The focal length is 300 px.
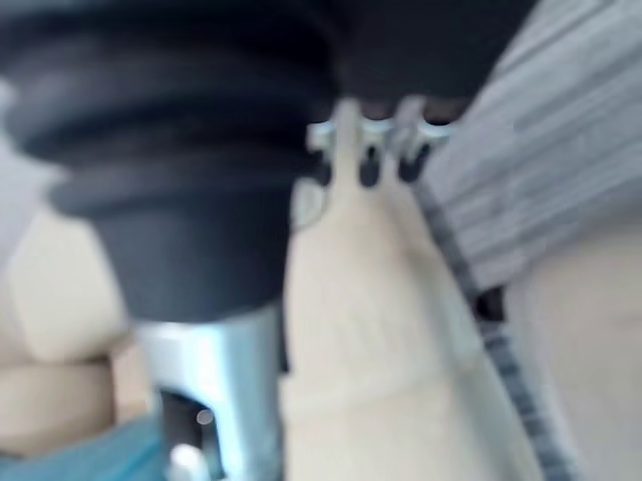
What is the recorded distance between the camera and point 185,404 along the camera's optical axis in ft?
0.20

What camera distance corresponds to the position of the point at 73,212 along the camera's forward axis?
0.05m

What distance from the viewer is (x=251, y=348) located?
57 millimetres

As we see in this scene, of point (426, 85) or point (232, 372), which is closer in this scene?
point (232, 372)

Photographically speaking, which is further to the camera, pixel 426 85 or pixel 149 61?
pixel 426 85

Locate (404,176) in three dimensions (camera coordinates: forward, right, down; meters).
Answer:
(0.169, 0.051, -0.042)

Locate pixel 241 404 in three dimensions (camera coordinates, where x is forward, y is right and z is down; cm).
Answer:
(6.0, -1.4, 3.0)

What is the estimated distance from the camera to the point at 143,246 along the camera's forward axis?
0.05 metres

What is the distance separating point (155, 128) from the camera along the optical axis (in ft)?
0.15

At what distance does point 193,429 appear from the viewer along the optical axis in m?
0.06

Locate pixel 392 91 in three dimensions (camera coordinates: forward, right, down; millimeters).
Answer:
(82, 21, -43)

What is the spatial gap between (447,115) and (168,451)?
134 millimetres

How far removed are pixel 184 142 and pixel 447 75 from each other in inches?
2.75

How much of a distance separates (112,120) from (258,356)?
4.6 cm

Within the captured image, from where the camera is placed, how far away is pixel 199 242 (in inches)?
1.99

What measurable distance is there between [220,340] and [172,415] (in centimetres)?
2.2

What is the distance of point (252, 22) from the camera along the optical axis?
4.3 cm

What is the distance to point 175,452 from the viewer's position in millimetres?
64

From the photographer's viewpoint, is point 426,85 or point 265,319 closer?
point 265,319

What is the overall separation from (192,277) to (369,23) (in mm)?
57
